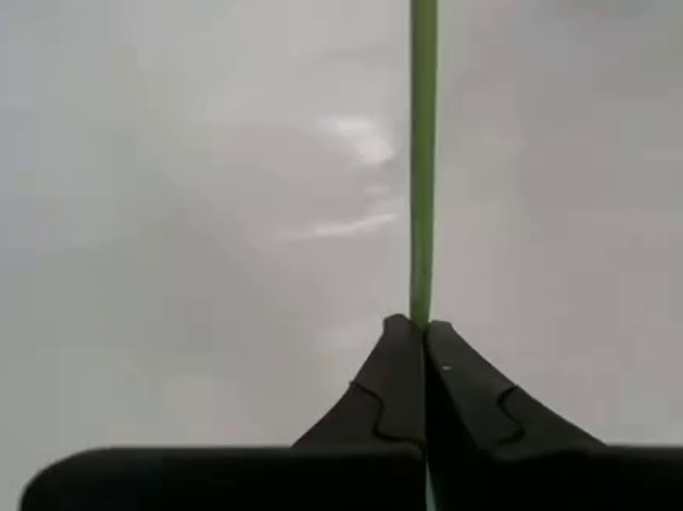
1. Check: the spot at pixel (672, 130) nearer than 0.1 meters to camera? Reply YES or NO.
NO
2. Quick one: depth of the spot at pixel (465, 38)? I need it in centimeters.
Its depth is about 23.6 centimeters.
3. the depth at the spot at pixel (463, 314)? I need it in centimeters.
Approximately 24.5 centimeters.
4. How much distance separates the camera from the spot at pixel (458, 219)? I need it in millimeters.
Around 241 millimeters.
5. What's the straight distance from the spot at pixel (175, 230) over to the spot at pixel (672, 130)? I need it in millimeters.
My estimate is 264 millimeters.
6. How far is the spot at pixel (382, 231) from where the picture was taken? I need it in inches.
Around 9.1 inches.
